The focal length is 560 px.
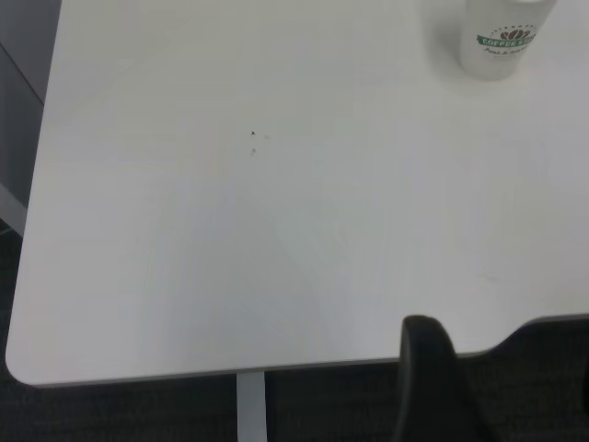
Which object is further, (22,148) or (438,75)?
(22,148)

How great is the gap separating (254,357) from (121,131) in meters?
0.28

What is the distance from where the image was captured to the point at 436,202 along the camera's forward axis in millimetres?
525

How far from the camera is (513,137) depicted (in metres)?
0.55

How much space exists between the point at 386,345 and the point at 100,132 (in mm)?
356

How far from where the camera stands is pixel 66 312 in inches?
19.61

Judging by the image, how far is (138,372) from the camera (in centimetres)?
47.2

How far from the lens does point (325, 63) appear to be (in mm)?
605

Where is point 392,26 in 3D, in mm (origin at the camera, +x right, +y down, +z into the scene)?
(101, -221, 622)

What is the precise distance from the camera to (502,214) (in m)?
0.52

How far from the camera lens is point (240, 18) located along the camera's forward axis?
64.0cm

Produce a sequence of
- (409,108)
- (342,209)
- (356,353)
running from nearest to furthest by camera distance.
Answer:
(356,353)
(342,209)
(409,108)

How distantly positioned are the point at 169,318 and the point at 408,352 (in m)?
0.40

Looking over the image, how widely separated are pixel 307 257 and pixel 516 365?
36.12 inches

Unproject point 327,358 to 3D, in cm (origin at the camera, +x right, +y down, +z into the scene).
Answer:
(2.2, 10.9, 46.7)

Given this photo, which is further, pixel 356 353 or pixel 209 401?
pixel 209 401

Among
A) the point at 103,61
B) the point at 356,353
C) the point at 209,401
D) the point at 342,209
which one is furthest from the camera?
the point at 209,401

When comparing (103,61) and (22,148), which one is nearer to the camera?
(103,61)

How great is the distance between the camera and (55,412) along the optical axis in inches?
49.74

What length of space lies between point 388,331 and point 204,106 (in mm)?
298

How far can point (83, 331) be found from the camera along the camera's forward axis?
0.49m

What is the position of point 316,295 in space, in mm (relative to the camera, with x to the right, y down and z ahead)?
(13, 59, 492)

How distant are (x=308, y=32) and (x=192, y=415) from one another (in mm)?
910
